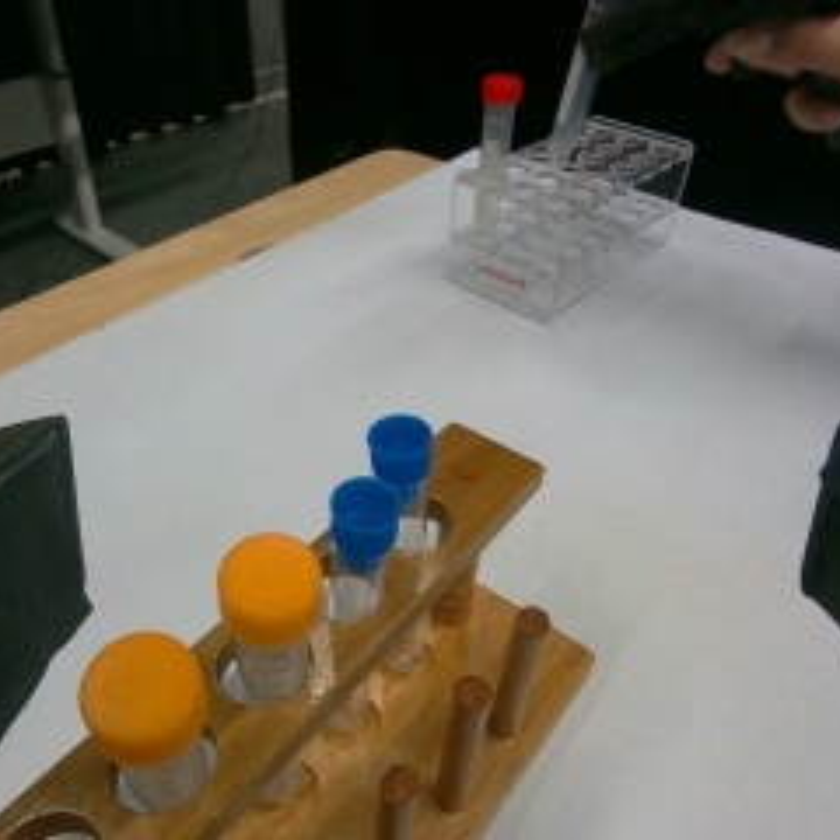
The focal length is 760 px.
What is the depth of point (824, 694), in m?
0.27
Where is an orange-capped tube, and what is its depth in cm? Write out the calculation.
Location: (141, 698)
Edges: (98, 747), (204, 694)
Span in the image = sqrt((204 - 98)^2 + (747 - 694)^2) = 119 px
Physical span ≈ 1.9 cm
Distance from the camera = focal length * physical span / span in the image = 760 * 1.9 / 119 = 12.1 cm
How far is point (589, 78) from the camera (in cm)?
41.8
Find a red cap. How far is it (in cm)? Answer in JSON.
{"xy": [502, 82], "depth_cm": 42.1}
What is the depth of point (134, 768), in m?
0.13
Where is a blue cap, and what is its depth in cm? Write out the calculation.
Location: (362, 498)
Edges: (365, 477), (365, 572)
Span in the image = 572 - 477 = 95 px
Physical span ≈ 2.1 cm
Distance from the camera = focal length * physical span / span in the image = 760 * 2.1 / 95 = 16.8 cm
